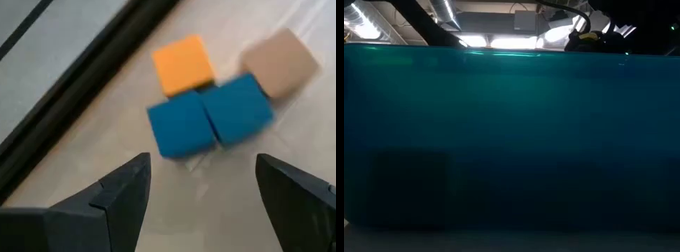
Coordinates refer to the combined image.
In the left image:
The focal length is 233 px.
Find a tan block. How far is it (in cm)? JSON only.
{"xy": [280, 62], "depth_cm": 12.4}
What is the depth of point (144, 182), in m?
0.09
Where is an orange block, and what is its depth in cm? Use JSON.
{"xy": [182, 63], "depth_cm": 13.0}
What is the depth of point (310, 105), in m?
0.14
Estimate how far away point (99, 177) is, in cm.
16.3
